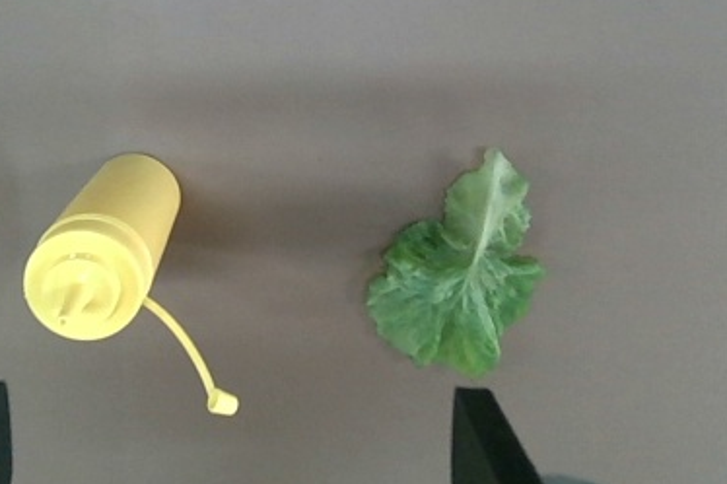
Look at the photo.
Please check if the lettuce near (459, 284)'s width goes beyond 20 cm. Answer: No.
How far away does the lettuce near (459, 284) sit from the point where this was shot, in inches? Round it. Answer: Approx. 21 in.
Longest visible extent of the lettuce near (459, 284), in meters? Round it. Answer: Approx. 0.16 m.
